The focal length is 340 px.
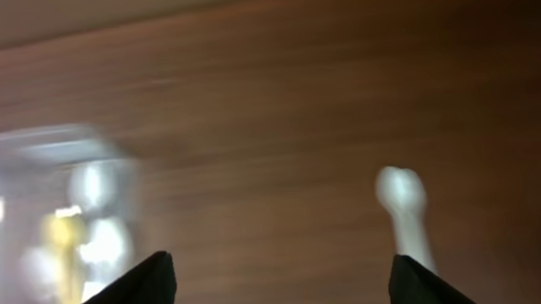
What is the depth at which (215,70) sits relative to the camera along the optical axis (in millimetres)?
460

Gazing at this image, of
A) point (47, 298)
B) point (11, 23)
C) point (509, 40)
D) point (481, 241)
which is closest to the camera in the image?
point (481, 241)

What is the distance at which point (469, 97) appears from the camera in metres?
0.417

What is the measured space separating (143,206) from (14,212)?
166 millimetres

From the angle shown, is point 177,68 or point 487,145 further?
point 177,68

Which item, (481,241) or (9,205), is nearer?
(481,241)

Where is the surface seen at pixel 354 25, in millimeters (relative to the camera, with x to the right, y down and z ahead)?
(118, -177, 459)

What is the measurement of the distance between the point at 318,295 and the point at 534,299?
232 millimetres

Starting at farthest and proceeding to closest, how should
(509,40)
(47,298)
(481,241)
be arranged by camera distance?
(509,40) > (47,298) > (481,241)

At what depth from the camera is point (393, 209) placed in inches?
15.35

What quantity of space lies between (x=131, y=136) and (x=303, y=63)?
24.9 centimetres

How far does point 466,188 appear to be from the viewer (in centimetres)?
38.8

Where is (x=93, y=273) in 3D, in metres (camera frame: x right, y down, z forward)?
(-0.207, 0.142, 0.397)

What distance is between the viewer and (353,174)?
0.405 meters

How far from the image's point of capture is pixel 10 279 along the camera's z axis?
0.410 metres

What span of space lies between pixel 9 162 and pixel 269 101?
352 millimetres

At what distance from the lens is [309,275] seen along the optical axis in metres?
0.380

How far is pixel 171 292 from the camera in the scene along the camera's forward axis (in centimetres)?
9.6

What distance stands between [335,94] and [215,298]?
11.33 inches

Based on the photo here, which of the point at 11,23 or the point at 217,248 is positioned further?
the point at 11,23

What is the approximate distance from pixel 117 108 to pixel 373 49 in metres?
0.356

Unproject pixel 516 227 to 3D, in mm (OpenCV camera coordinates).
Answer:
(282, 86, 371)

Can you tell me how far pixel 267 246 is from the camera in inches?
15.47
